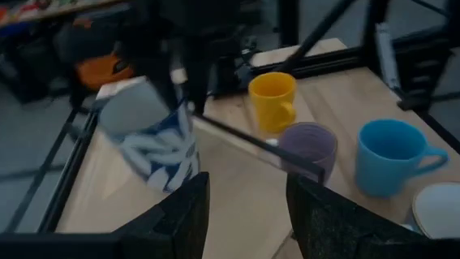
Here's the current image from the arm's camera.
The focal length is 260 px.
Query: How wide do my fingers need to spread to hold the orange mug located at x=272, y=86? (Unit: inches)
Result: around 3.0 inches
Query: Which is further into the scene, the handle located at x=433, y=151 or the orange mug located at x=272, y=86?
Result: the orange mug
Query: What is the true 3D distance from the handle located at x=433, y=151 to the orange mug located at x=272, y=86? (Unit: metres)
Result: around 0.295 metres
